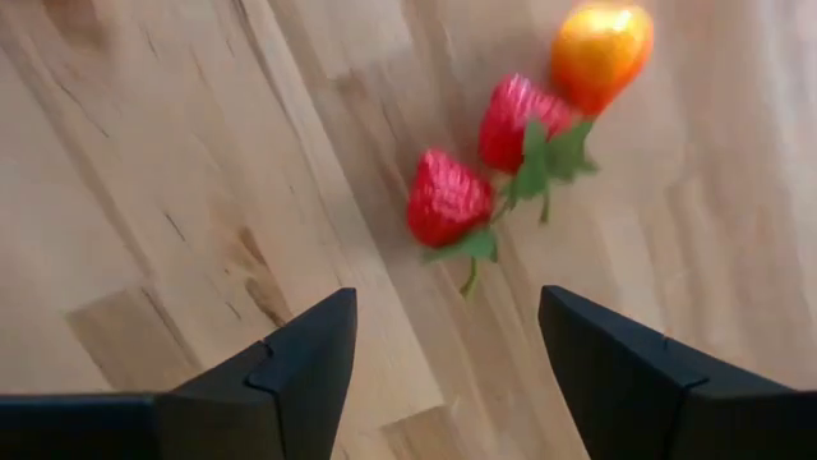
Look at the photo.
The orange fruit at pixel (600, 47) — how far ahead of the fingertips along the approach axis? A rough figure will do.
46 mm from the fingertips.
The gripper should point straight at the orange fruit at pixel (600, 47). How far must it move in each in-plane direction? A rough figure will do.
Move the gripper 48 mm to the right and 64 mm up.
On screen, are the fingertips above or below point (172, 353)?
In the image, the fingertips are above point (172, 353).
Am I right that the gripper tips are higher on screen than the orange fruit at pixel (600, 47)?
No.
